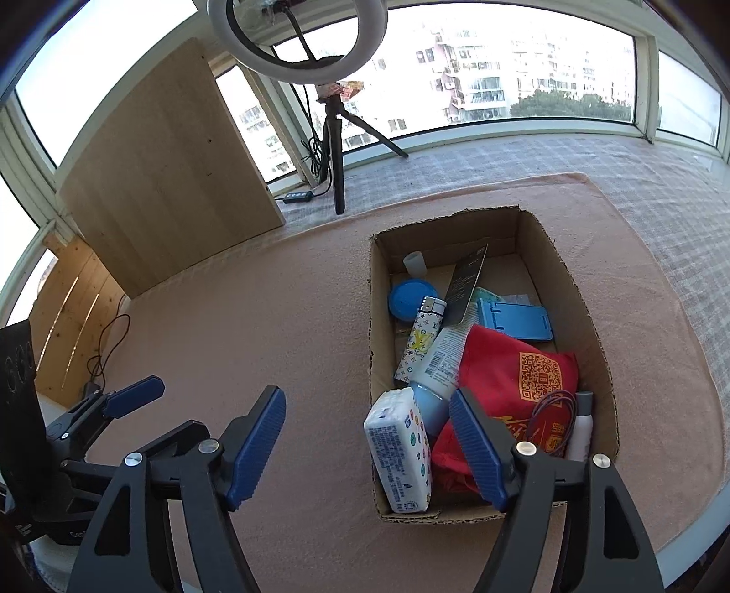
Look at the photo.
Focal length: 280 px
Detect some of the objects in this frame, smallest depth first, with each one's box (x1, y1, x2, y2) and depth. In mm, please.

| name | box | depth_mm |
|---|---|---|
| white bottle | [565, 391, 594, 462] | 143 |
| white tissue pack | [364, 387, 432, 513] | 145 |
| red fabric pouch | [432, 325, 578, 492] | 168 |
| white bottle | [409, 302, 478, 442] | 208 |
| blue plastic case | [477, 299, 553, 341] | 222 |
| patterned lighter | [394, 296, 446, 383] | 245 |
| black card | [443, 244, 487, 327] | 259 |
| blue round lid | [388, 278, 438, 323] | 271 |
| cardboard box | [370, 207, 619, 523] | 273 |
| white plastic cap | [403, 251, 427, 278] | 288 |
| black tripod | [318, 94, 408, 215] | 375 |

